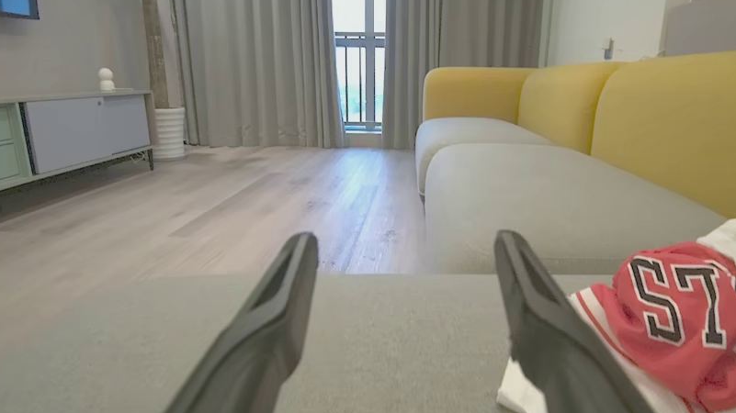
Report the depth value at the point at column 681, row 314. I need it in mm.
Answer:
272 millimetres.
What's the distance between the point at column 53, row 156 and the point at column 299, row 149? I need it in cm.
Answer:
185.7 centimetres.
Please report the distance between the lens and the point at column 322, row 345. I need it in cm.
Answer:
36.7 centimetres.
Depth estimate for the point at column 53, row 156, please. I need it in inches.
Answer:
84.4 inches.
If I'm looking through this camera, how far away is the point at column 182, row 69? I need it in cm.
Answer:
386.0 centimetres.
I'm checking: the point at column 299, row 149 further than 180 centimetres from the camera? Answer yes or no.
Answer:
Yes.
